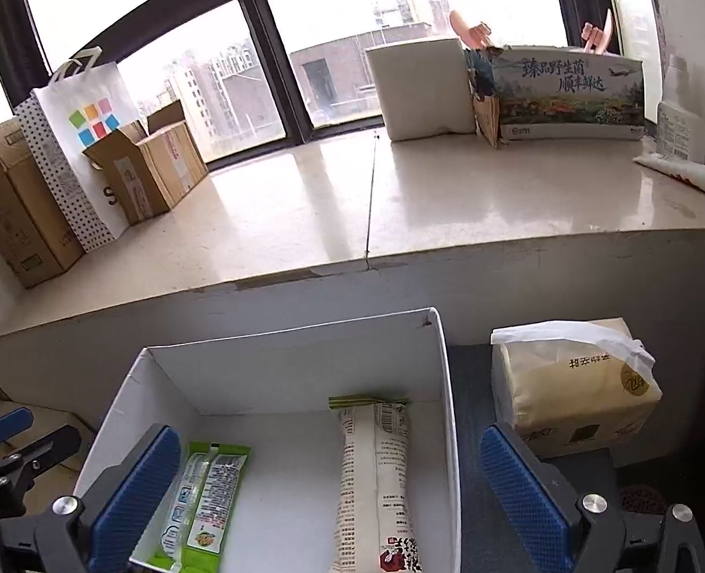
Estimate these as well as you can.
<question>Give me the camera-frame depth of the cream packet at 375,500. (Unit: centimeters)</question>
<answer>Looks like 22.6 cm.</answer>
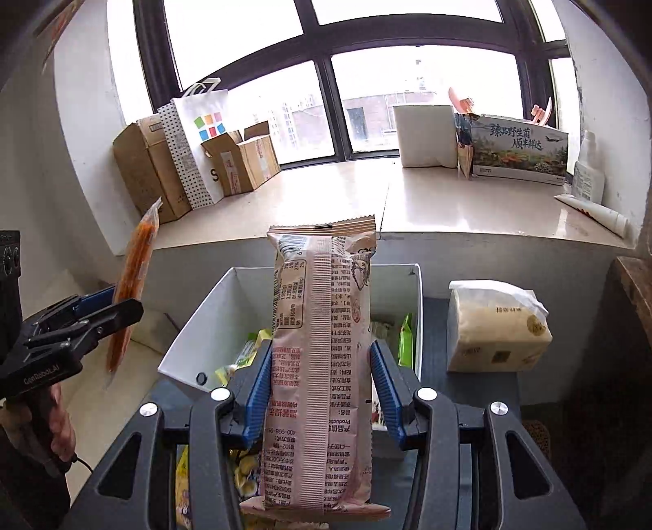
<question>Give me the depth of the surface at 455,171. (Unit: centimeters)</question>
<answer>Looks like 53.9 cm.</answer>
